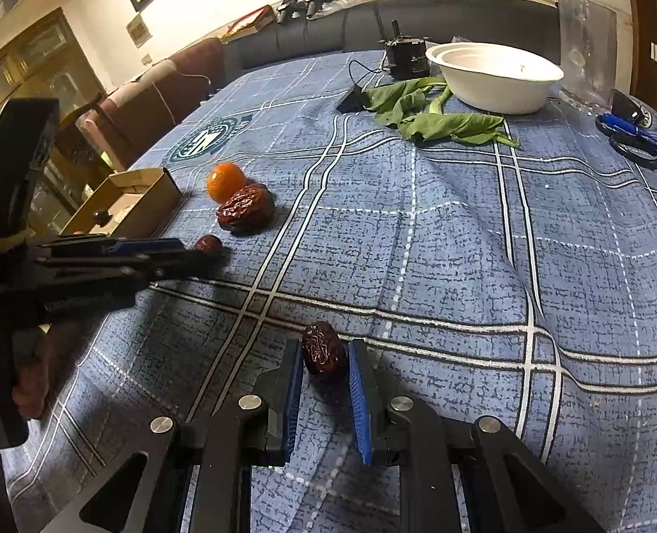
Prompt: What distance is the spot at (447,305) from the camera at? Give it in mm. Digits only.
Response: 130

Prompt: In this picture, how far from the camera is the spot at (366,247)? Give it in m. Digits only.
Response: 0.163

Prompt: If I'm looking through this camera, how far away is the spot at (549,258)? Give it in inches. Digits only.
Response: 4.9

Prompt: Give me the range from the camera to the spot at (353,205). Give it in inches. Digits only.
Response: 7.3

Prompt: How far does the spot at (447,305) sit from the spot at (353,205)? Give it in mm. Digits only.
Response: 90

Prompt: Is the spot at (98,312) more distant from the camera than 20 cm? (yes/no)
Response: No

